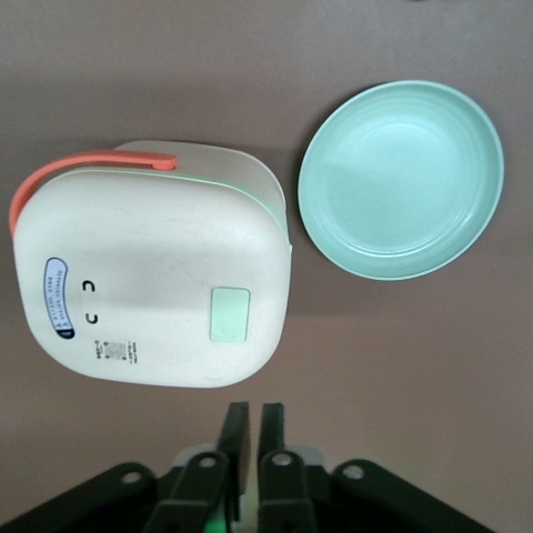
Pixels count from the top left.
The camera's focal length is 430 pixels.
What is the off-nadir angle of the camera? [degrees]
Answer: 26°
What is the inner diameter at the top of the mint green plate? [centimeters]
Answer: 19 cm
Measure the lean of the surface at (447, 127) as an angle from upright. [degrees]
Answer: 75°
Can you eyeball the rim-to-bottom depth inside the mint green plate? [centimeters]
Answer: 2 cm
